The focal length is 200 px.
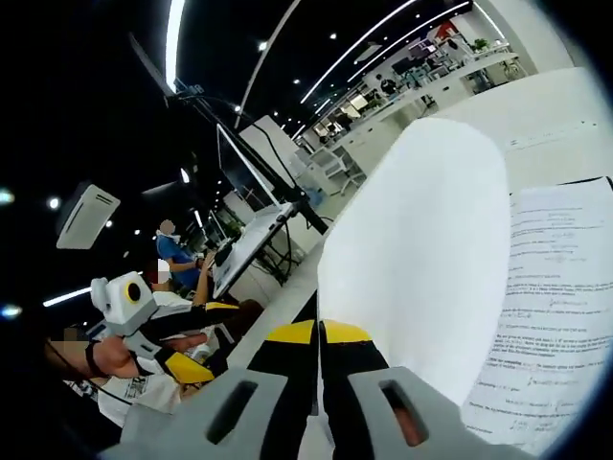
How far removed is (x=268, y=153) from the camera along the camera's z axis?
4.151 m

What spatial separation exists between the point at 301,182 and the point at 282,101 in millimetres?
2411

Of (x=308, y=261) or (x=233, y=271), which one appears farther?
(x=308, y=261)

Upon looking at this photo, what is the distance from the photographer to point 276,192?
1.898 feet

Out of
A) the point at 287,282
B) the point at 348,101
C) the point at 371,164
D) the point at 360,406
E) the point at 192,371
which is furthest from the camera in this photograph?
the point at 348,101

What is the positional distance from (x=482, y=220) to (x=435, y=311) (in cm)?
12.4

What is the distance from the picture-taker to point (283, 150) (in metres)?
4.272

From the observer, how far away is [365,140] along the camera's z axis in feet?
7.685

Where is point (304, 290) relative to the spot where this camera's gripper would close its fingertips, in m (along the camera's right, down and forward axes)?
(-0.024, 0.049, 0.264)

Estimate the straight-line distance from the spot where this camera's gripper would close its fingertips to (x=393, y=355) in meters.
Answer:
0.090

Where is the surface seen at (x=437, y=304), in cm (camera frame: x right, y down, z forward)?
(11.8, 6.7, 16.1)

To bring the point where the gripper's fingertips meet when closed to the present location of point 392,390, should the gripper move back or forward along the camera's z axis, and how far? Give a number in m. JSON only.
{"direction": "back", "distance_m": 0.074}

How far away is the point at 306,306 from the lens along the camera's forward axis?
1.119 feet

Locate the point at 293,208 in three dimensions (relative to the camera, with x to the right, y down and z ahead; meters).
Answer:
(-0.049, -0.062, 0.472)

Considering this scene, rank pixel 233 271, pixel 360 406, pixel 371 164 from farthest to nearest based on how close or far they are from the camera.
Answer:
1. pixel 371 164
2. pixel 233 271
3. pixel 360 406

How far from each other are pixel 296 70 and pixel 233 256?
470.6cm

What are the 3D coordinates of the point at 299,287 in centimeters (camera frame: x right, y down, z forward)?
(-3.1, 11.0, 41.0)

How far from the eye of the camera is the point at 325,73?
398.2 centimetres

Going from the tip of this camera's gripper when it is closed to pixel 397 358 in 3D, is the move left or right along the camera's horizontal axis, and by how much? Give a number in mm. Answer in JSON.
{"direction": "right", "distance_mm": 72}

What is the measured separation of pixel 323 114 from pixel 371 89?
5.067 ft

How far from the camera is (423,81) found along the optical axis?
3.434 m

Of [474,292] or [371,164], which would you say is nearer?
[474,292]

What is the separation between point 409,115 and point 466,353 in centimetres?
346.5

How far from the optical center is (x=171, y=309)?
216 mm

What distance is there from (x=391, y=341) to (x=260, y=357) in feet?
0.493

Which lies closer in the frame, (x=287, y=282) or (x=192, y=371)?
(x=192, y=371)

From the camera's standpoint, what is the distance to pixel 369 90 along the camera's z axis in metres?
4.338
